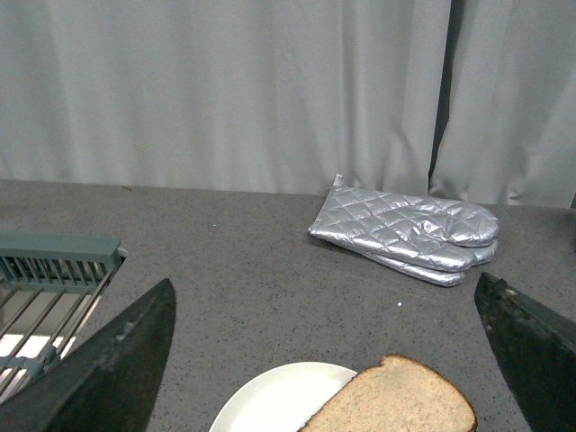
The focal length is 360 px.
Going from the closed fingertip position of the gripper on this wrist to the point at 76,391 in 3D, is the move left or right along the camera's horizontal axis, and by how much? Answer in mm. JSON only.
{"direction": "left", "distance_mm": 47}

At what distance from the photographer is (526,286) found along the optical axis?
1.578 ft

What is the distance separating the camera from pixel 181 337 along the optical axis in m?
0.395

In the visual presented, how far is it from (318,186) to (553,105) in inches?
15.50

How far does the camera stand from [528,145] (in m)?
0.598

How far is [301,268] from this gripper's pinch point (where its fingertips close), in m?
0.395

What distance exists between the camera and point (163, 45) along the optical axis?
543mm

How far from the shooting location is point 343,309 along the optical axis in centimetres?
43.6

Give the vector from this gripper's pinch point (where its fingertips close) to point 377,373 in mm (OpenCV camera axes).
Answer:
(74, 123, 232)

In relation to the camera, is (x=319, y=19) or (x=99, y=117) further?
(x=99, y=117)

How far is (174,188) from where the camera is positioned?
2.207ft

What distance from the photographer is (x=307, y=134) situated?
0.604 m

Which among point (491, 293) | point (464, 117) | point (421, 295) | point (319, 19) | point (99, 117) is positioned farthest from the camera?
point (99, 117)

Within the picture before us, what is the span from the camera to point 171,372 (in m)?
0.361

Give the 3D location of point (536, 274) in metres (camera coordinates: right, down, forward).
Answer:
(0.352, 0.075, 0.503)

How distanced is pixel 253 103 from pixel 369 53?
194 mm

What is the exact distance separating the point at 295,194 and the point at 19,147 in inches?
20.43

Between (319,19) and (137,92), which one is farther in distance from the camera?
(137,92)

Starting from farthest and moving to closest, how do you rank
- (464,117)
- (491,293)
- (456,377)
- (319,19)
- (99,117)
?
(99,117), (464,117), (319,19), (456,377), (491,293)

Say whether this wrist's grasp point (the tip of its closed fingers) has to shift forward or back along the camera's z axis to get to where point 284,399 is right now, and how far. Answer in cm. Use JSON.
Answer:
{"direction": "forward", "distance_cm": 23.7}

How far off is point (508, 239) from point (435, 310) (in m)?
0.233

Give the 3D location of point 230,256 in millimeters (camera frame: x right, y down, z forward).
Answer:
(-81, 50, 512)

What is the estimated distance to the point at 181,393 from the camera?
344 millimetres

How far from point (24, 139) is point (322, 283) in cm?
60.0

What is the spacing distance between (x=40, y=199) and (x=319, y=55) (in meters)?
0.535

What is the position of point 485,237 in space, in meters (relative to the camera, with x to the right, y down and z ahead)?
(0.279, 0.022, 0.505)

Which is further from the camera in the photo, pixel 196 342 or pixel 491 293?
pixel 196 342
